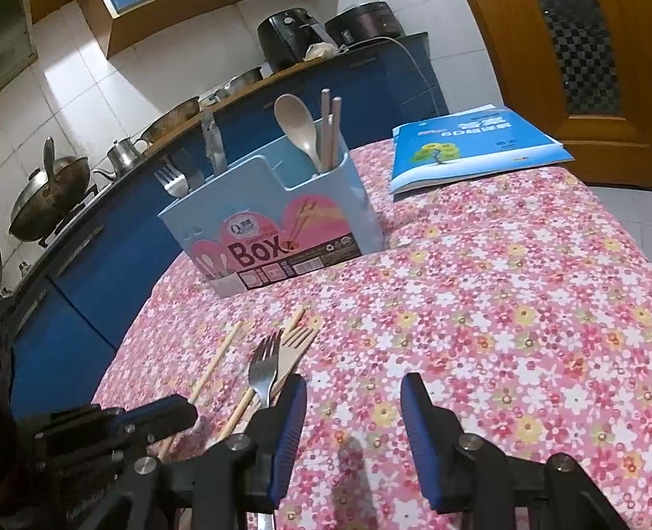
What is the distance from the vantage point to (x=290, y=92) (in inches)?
33.35

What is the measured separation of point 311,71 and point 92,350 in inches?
38.40

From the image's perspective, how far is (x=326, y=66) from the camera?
2.963 feet

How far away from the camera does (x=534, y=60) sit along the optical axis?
0.854 meters

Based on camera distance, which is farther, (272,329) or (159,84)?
(159,84)

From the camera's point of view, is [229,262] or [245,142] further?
[245,142]

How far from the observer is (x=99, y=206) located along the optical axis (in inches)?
22.53

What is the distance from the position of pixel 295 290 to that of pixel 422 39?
1.485 meters

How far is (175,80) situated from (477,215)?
1313 millimetres

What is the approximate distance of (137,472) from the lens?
59 millimetres

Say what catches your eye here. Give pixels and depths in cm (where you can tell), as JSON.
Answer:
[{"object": "blue book", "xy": [476, 147], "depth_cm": 32.7}, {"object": "wooden fork", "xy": [296, 351], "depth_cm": 20.5}, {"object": "metal fork", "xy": [263, 372], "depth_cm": 19.9}, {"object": "wooden door", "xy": [581, 43]}]

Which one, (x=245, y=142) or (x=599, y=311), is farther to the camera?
(x=245, y=142)

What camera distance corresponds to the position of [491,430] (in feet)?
0.362

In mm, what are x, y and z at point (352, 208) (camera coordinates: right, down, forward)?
(21, -45, 255)

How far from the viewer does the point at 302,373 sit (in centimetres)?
19.1

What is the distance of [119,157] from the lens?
91.0 centimetres

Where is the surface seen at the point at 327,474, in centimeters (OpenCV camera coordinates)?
(-0.1, 10.0, 13.1)

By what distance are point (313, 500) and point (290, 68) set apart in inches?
38.50
